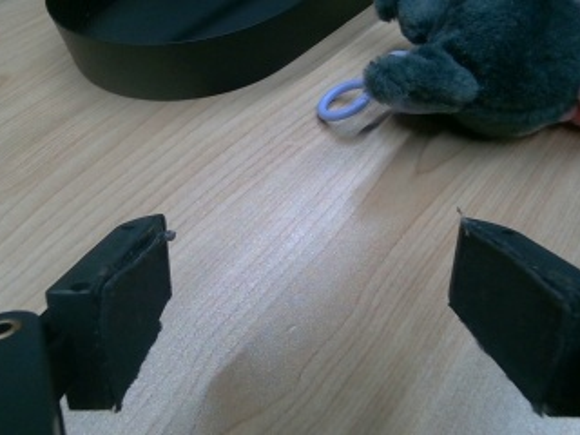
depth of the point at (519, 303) 2.9 inches
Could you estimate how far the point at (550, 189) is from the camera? 6.2 inches
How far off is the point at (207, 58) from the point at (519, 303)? 6.6 inches
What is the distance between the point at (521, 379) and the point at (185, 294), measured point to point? 4.0 inches
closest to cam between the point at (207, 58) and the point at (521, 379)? the point at (521, 379)
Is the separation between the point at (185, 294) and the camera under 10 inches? yes
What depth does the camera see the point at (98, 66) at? 7.7 inches
